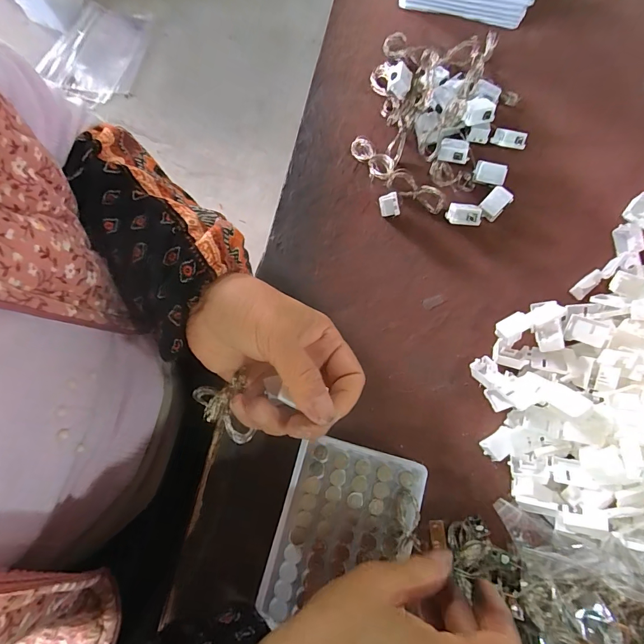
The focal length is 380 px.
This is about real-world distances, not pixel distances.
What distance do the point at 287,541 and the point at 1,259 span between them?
0.240 meters

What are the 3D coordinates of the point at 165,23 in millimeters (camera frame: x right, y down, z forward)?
(-536, -1023, 1317)

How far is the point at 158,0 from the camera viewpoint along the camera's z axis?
133.5cm

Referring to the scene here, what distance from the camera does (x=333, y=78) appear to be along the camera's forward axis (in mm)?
389

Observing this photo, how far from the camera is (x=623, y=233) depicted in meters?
0.356

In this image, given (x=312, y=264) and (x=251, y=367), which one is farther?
(x=312, y=264)

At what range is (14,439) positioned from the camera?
0.205 metres

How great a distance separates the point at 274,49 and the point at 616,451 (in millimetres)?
1574

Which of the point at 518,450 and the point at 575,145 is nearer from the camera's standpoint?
the point at 518,450

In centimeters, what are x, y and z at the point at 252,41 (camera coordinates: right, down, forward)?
(-25.1, -101.2, 138.6)

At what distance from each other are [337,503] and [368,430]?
64 millimetres

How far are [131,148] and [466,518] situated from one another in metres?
0.391

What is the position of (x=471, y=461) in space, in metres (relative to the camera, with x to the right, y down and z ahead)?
(0.122, 0.113, 0.312)

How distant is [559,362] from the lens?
1.017 feet

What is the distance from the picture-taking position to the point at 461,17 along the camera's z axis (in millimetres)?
406

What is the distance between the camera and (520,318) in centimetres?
31.5

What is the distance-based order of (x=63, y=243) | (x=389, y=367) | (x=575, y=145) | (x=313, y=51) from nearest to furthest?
(x=63, y=243), (x=389, y=367), (x=575, y=145), (x=313, y=51)

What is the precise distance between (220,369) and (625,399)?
0.279m

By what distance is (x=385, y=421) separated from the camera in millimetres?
317

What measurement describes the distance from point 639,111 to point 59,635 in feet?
2.291

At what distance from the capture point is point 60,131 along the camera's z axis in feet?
0.876

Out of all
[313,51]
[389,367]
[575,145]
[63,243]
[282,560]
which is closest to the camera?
[63,243]

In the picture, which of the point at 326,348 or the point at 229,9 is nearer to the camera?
the point at 326,348
